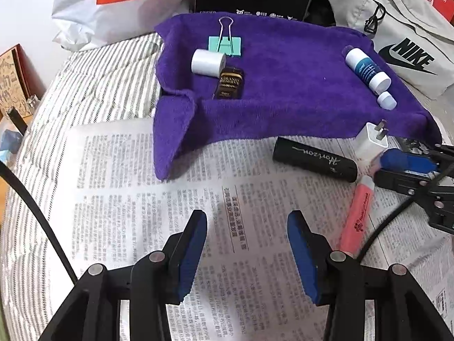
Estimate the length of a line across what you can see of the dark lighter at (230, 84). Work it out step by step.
Physical span ≈ 2.5 cm
Edges: (218, 81), (242, 87)
Span in pixels = √((242 - 218)² + (87 - 81)²) = 25 px
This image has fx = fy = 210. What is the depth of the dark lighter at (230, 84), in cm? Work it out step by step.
Distance from the camera = focal length · physical span / span in pixels = 210 · 2.5 / 25 = 21.0 cm
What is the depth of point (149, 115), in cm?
18.9
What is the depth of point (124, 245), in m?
0.12
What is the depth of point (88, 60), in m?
0.23
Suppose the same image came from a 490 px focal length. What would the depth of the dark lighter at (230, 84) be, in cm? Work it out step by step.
Distance from the camera = focal length · physical span / span in pixels = 490 · 2.5 / 25 = 49.0 cm
